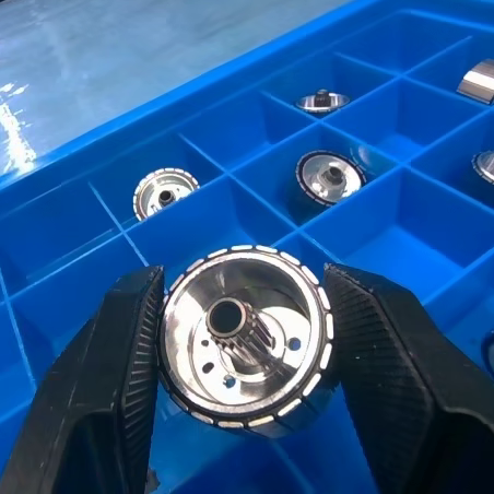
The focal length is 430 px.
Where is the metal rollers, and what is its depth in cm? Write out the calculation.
Location: (244, 343)
Edge pixels: (228, 427), (263, 247)
Span in the image = √((263 − 228)² + (427 − 247)²) = 183 px
Physical span ≈ 3.8 cm
Distance from the camera = focal length × physical span ÷ span in the image = 430 × 3.8 ÷ 183 = 8.9 cm
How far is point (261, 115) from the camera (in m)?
0.246
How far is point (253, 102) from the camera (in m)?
0.242
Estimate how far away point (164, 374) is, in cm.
8.8
